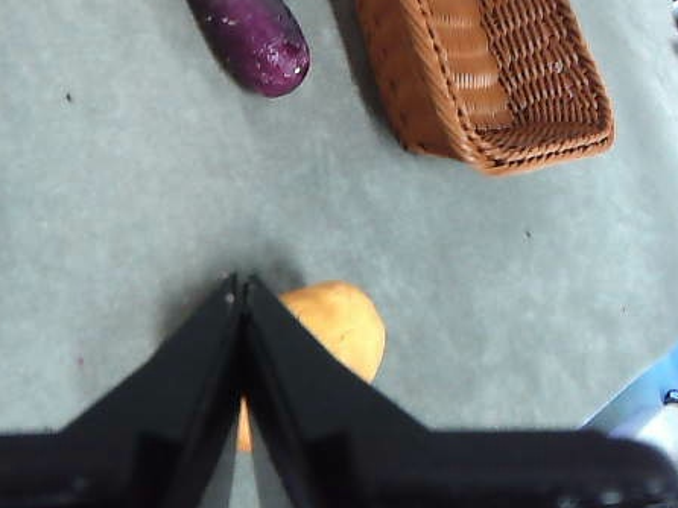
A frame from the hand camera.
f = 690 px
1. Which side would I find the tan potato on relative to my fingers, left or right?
Right!
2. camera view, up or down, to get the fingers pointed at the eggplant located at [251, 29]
Looks like up.
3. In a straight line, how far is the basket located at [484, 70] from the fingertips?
Something like 0.428 m.
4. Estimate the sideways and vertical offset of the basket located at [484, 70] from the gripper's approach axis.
Shift 0.179 m right and 0.046 m down.
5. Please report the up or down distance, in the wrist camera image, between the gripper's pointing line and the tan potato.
Looks like 0.085 m down.
